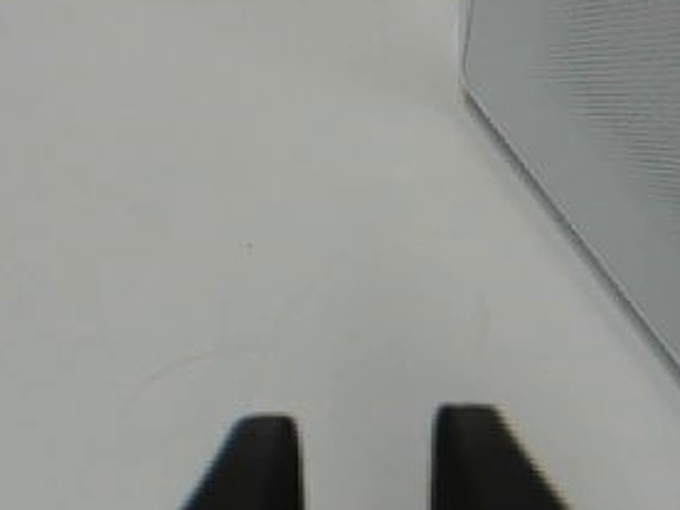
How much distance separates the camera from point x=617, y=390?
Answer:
~42.8 cm
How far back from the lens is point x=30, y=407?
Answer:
~42.6 cm
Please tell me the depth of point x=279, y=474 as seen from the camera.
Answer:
~10.6 cm
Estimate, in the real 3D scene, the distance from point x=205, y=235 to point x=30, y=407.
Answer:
~9.3 cm
